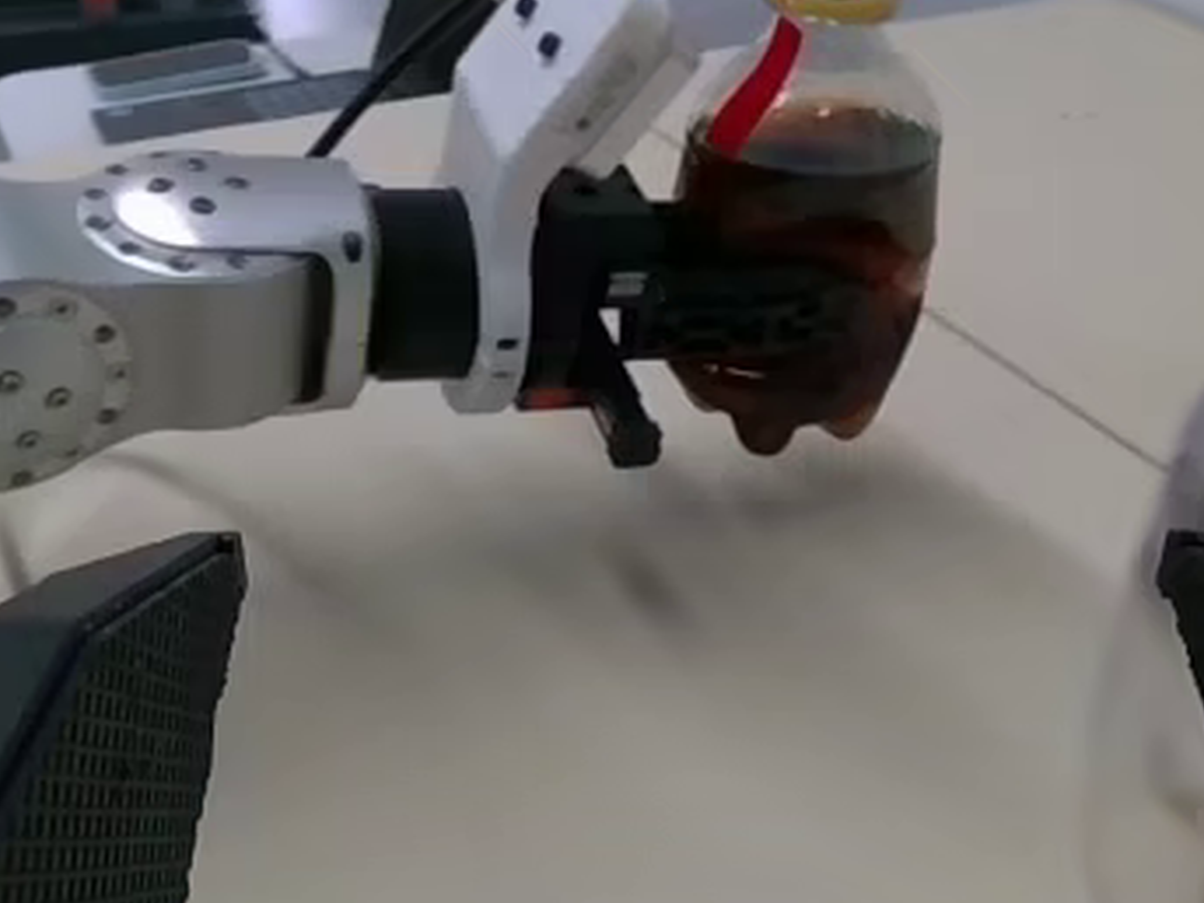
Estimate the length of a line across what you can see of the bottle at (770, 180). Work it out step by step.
True size ≈ 6.7 cm
Edge pixels: (681, 176), (936, 190)
Size in pixels = √((936 − 681)² + (190 − 176)²) = 255 px
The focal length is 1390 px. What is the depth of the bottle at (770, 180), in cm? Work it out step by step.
Distance from the camera = focal length × true size / size in pixels = 1390 × 6.7 / 255 = 36.5 cm
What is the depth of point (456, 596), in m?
0.40
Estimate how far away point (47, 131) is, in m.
0.98
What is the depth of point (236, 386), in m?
0.33
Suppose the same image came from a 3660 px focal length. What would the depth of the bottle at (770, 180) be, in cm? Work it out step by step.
Distance from the camera = focal length × true size / size in pixels = 3660 × 6.7 / 255 = 96.2 cm
